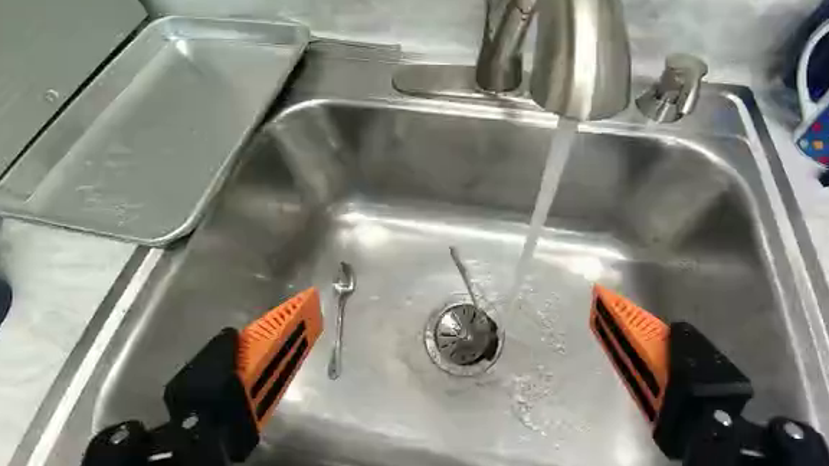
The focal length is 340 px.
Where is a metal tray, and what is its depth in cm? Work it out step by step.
Position in the image: (160, 131)
Edges: (74, 229), (263, 20)
Span in pixels = sqrt((263 - 74)^2 + (229 - 20)^2) = 282 px
Real span ≈ 32.5 cm
Distance from the camera = focal length * real span / span in pixels = 340 * 32.5 / 282 = 39.2 cm
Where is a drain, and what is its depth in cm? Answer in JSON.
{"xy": [462, 334], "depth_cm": 48.4}
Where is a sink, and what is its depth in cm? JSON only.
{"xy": [396, 440], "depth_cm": 41.9}
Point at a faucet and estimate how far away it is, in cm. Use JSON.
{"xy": [580, 32], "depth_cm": 16.2}
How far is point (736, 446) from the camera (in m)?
0.094
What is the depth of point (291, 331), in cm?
14.8
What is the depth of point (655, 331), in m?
0.135
